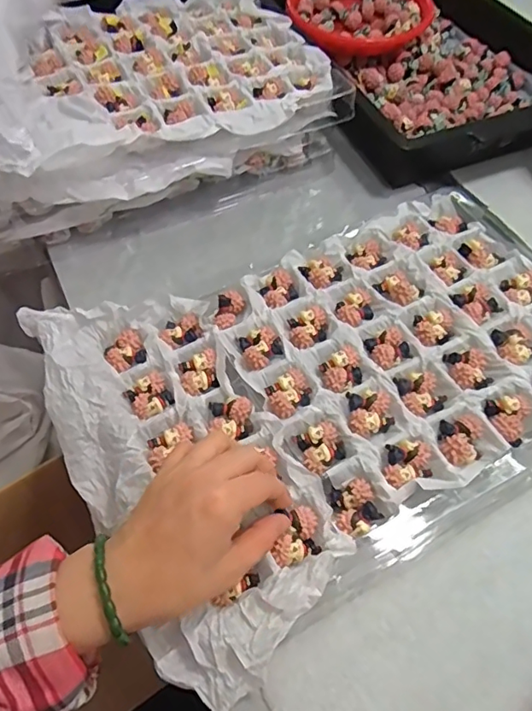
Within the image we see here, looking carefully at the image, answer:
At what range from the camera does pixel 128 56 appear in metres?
0.558

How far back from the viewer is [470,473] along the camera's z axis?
14.23 inches

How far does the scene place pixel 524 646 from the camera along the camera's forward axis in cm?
32.0

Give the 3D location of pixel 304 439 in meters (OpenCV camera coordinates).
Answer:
(0.028, 0.062, 0.382)

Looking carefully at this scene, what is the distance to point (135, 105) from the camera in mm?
505

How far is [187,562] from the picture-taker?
0.263 meters

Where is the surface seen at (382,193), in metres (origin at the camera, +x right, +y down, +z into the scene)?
(0.128, -0.177, 0.582)

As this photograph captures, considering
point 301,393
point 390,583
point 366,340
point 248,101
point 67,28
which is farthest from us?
point 67,28

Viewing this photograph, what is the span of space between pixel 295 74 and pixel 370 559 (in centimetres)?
48.0

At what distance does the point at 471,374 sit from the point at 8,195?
0.430 metres

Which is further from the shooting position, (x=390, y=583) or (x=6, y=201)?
(x=6, y=201)

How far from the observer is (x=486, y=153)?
60.6cm

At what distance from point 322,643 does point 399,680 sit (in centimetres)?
4.8

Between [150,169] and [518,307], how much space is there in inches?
14.02

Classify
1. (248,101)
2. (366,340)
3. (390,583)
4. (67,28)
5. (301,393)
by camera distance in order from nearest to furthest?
(390,583) < (301,393) < (366,340) < (248,101) < (67,28)

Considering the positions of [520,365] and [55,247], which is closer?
[520,365]

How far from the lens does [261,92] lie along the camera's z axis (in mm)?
535

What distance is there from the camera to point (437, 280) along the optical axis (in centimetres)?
46.5

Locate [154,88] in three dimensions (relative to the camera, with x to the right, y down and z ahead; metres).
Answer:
(-0.112, -0.266, 0.523)

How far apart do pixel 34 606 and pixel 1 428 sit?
14.00 inches

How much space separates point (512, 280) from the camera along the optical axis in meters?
0.472

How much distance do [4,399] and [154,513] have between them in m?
0.348

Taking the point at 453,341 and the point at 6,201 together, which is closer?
the point at 453,341
